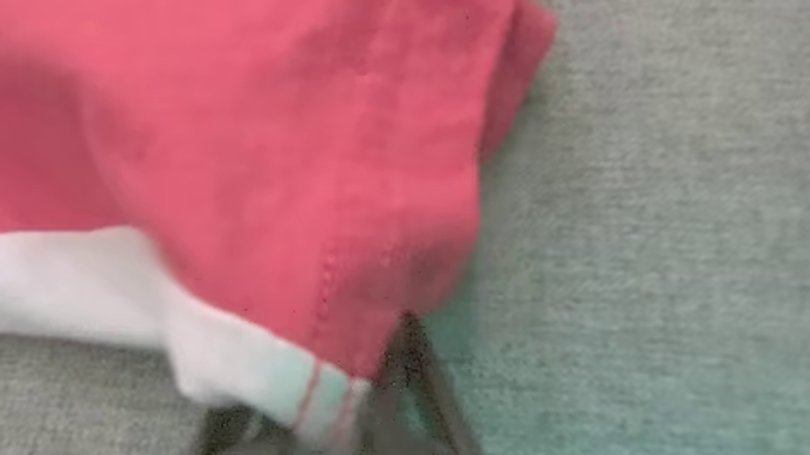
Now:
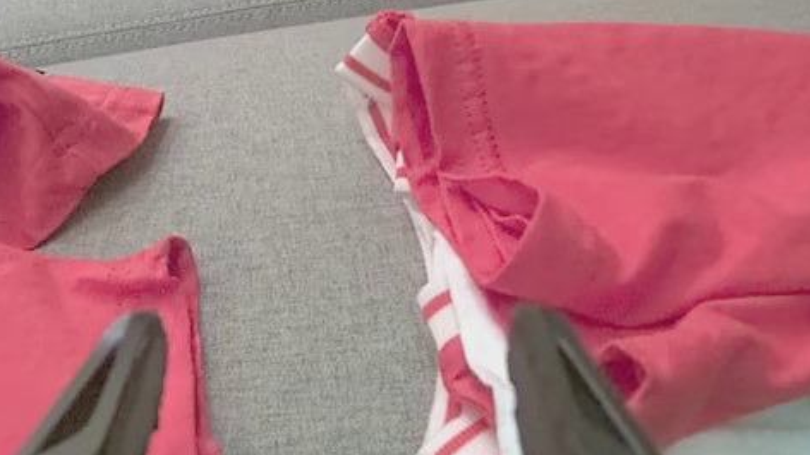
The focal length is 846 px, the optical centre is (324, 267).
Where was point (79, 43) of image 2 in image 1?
out of view
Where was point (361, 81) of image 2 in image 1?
out of view
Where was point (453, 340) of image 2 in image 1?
out of view
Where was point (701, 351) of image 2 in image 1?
out of view
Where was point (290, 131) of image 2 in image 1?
out of view
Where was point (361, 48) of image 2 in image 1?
out of view
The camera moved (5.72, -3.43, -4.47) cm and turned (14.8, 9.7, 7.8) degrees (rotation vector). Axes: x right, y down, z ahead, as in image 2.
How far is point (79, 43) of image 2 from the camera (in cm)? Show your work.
Match in image 1: out of view, so can't triangulate
Depth: about 55.7 cm
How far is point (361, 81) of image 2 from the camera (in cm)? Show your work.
Match in image 1: out of view, so can't triangulate
Depth: about 27.1 cm
